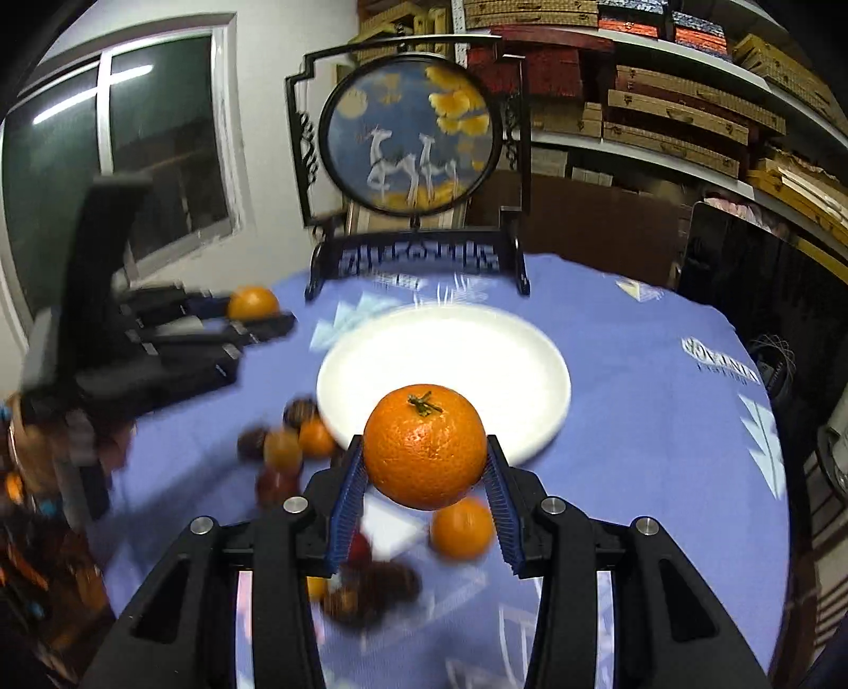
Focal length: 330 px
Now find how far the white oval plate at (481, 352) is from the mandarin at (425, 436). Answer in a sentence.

Measured point to point, the mandarin at (425, 436) and the white oval plate at (481, 352) are 0.297 meters apart.

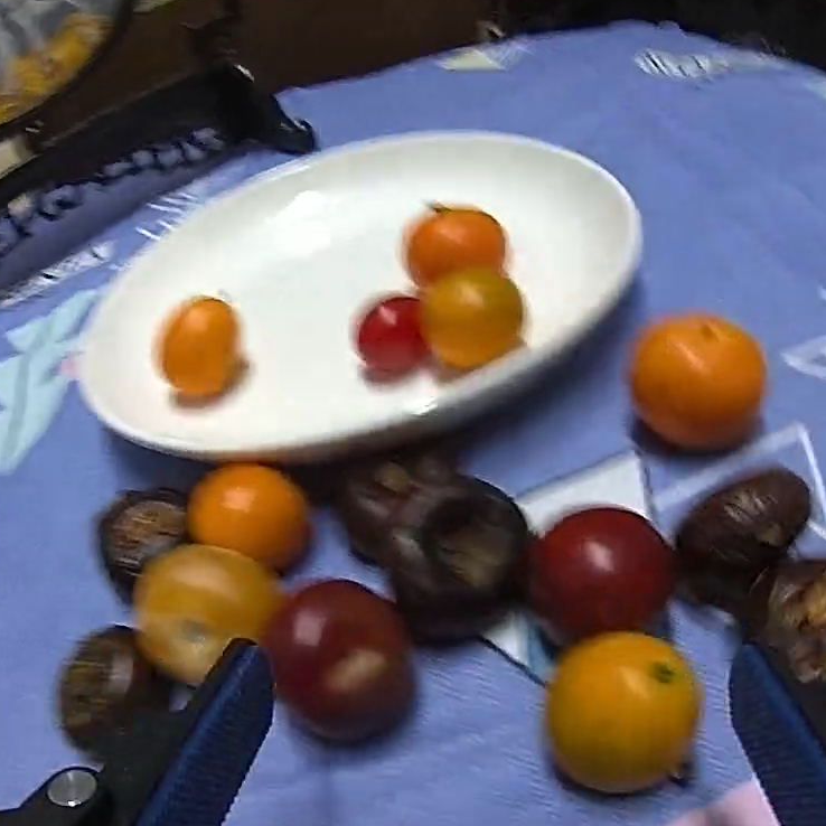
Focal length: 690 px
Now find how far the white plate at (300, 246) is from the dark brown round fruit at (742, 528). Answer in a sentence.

Measured point to point, the dark brown round fruit at (742, 528) and the white plate at (300, 246) are 0.283 meters apart.

